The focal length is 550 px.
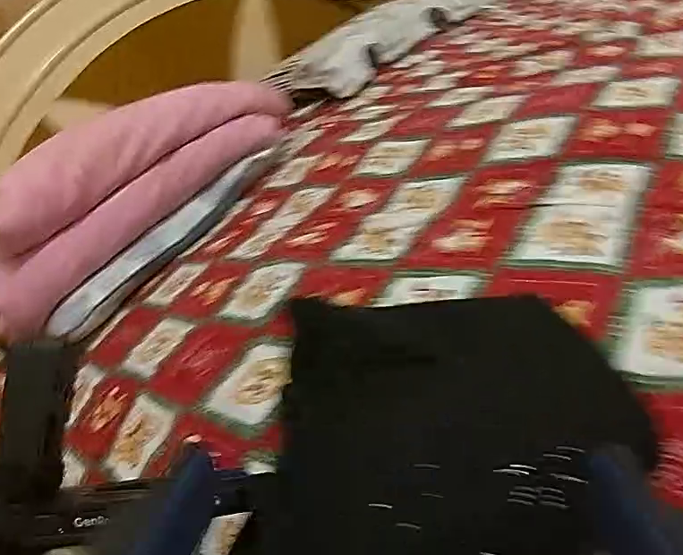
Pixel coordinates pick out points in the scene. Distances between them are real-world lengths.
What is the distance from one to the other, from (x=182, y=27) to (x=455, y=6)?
2.239 feet

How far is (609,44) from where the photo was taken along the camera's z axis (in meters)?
0.681

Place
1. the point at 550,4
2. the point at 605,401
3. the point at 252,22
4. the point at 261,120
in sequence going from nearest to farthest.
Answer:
the point at 605,401
the point at 261,120
the point at 550,4
the point at 252,22

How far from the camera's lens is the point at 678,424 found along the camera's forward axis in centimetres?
22.6

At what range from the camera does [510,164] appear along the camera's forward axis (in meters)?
0.518

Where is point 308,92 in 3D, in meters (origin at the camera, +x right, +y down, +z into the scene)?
(-0.076, -0.397, 1.141)

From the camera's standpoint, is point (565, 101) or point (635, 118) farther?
point (565, 101)

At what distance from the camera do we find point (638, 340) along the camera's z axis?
11.06 inches

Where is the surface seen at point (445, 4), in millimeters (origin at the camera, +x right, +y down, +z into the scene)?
(251, -706, 1274)

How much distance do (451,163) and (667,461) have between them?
429mm

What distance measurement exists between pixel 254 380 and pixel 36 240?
0.444 m

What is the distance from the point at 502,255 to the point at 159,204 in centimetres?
54.0

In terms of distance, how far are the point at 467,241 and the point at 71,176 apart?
55.3 centimetres

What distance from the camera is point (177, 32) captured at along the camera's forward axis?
3.845 feet

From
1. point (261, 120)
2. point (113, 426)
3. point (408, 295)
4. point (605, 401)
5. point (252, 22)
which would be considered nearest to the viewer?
point (605, 401)

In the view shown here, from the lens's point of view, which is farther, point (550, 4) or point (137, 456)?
point (550, 4)

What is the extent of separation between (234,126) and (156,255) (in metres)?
0.251

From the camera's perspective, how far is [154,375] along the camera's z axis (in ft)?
1.701

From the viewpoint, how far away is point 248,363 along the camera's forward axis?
45.2cm

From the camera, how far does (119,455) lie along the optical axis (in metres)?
0.444

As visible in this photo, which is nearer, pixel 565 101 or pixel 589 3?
pixel 565 101

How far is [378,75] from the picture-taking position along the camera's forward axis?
1.118 metres

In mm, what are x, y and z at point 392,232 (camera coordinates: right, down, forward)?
(48, -43, 519)
